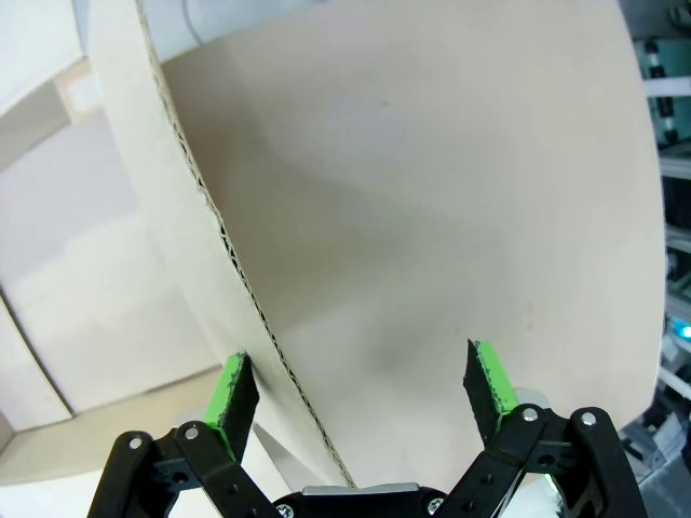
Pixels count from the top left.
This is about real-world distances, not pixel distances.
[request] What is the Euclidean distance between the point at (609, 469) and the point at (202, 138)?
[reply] 31 centimetres
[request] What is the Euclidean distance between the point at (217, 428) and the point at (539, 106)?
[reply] 35 centimetres
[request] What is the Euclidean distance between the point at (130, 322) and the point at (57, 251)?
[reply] 9 centimetres
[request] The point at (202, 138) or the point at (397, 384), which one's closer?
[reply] the point at (202, 138)
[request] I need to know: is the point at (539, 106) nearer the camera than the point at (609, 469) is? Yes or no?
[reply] no
